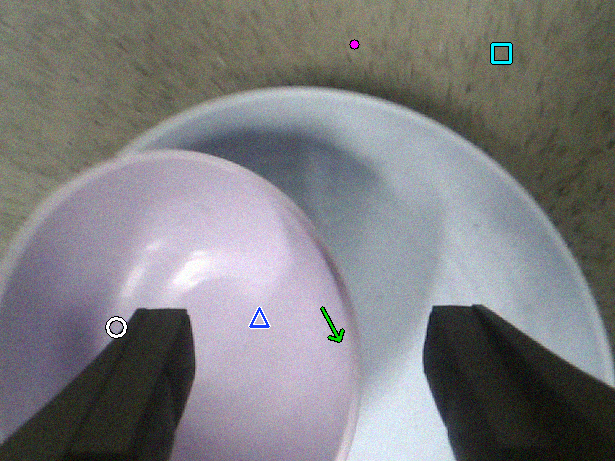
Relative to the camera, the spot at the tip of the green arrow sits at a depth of 0.16 m.
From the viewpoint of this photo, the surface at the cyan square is 0.20 m away.
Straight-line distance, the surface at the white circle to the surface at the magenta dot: 0.16 m.
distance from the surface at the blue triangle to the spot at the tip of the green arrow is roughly 0.04 m
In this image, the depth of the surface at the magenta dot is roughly 0.22 m.
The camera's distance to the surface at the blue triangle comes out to 0.19 m.
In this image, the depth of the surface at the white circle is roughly 0.19 m.
